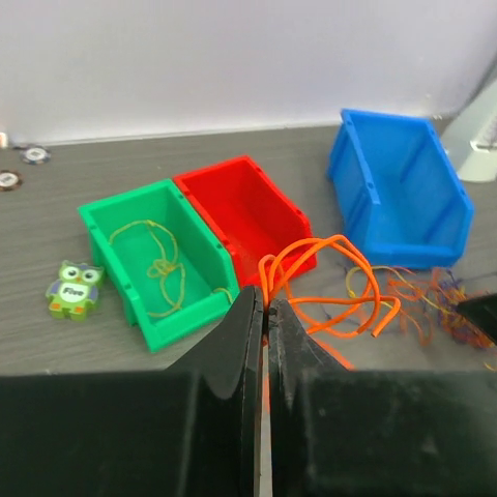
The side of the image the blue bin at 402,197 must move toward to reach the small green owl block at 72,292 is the left.
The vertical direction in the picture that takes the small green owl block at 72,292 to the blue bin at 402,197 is up.
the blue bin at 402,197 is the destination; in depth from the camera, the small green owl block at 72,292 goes farther
